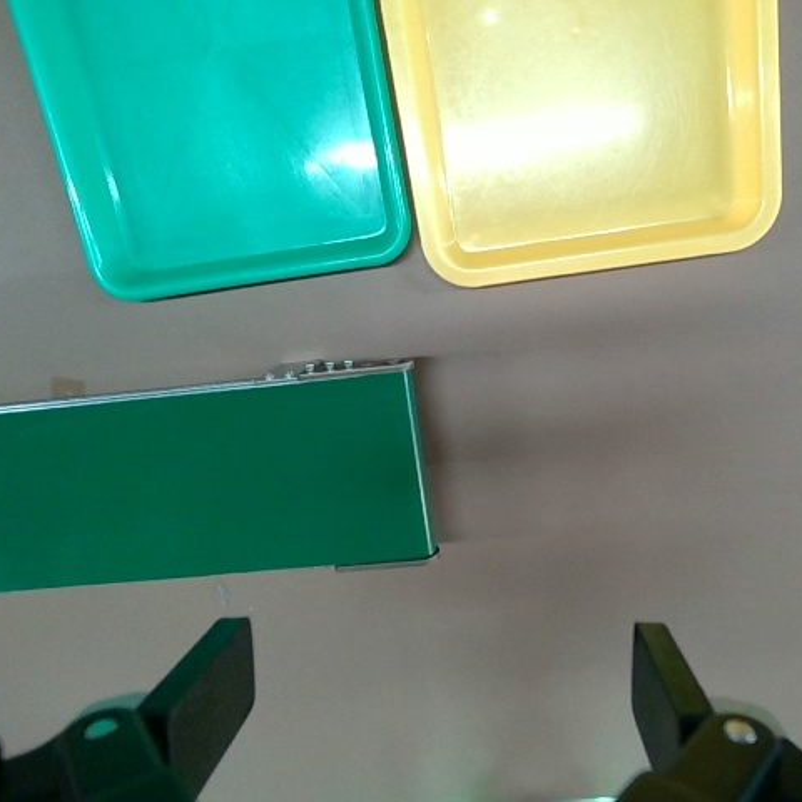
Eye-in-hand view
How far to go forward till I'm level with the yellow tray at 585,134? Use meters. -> 0.347
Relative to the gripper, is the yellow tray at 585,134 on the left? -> no
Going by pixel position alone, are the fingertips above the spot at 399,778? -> yes
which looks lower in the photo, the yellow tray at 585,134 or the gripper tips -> the gripper tips
